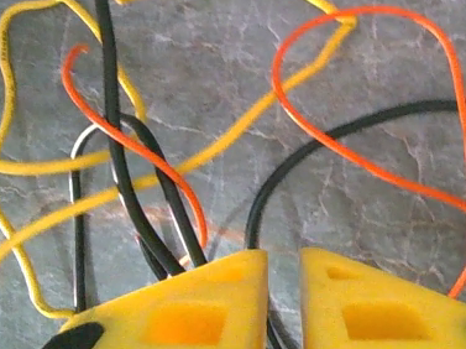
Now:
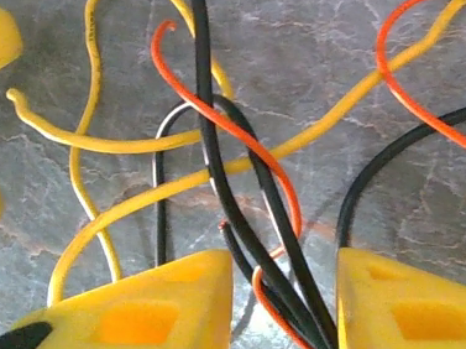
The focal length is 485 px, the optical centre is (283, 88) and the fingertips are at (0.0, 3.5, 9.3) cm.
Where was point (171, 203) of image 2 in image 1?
[88, 217]
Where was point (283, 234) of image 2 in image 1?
[187, 243]
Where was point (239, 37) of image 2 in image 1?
[152, 57]
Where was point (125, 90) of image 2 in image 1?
[40, 108]
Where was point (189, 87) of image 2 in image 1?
[100, 106]
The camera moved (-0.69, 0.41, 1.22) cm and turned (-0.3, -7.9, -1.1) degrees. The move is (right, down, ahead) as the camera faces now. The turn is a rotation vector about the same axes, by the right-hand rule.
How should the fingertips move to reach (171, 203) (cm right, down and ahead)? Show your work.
Same point in image 1: (88, 217)
Lens distortion: small, but the parallax is too slight for a reliable depth
Estimated depth ≈ 15.5 cm
Right of the camera = (x - centre x) × depth / focal length = (171 - 283) × 15.5 / 485 = -3.6 cm
Down from the camera = (y - centre y) × depth / focal length = (203 - 88) × 15.5 / 485 = 3.7 cm
From the fingertips = (right, down, depth) - fingertips = (-3.6, 3.7, 15.5) - (0.0, 3.5, 9.3) = (-3.6, 0.2, 6.2) cm
If I closed now, would that point be between the fingertips? no
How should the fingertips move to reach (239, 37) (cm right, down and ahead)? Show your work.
Same point in image 1: (152, 57)
Lens distortion: small
Without the rotation = (152, 57) rotated by (0.3, 7.9, 1.1) degrees = (222, 53)
Disparity in x = 222 - 239 = -17 px
Pixels from centre = 222 - 283 = -61 px
Depth = (focal length × move right - pixels from centre × move ahead) / disparity = (485 × (-0.69) - (-61) × 1.22) / (-17) = (-334.65 - (-74.42)) / (-17) = -260.23 / (-17) = 15.3 cm
Right of the camera = (x - centre x) × depth / focal length = (239 - 283) × 15.3 / 485 = -1.4 cm
Down from the camera = (y - centre y) × depth / focal length = (37 - 88) × 15.3 / 485 = -1.6 cm
From the fingertips = (right, down, depth) - fingertips = (-1.4, -1.6, 15.3) - (0.0, 3.5, 9.3) = (-1.4, -5.1, 6.0) cm
If I closed now, would that point be between the fingertips? no
